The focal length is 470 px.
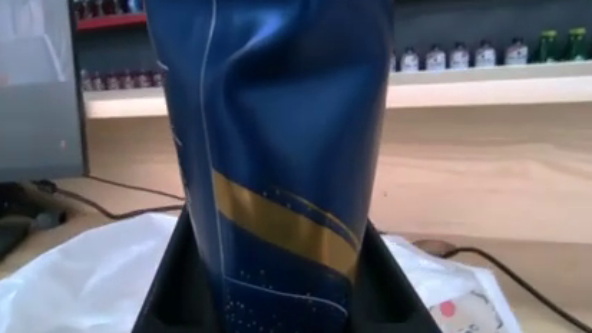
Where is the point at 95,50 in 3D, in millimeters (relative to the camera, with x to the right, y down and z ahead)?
(-875, -504, 1986)

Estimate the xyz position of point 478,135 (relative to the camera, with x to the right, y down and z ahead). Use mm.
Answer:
(179, -30, 502)

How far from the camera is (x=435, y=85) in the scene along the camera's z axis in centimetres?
40.5

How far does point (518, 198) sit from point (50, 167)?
0.486 meters

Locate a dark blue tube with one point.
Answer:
[264, 102]

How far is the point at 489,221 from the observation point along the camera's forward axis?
521mm

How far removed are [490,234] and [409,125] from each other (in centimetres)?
14.6

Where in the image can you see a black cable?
(574, 320)

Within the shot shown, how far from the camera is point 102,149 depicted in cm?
59.4

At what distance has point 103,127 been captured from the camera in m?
0.582

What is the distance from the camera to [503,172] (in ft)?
1.659

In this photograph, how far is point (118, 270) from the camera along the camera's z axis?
0.803ft

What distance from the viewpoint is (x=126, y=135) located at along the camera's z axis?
0.580 m

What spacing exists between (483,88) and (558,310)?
0.608 feet

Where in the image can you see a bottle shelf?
(522,72)

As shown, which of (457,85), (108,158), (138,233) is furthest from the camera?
(108,158)

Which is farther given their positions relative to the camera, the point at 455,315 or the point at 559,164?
the point at 559,164

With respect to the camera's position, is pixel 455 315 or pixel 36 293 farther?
pixel 455 315

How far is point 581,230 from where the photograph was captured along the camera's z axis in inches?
19.83

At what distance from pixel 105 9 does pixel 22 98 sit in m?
1.551
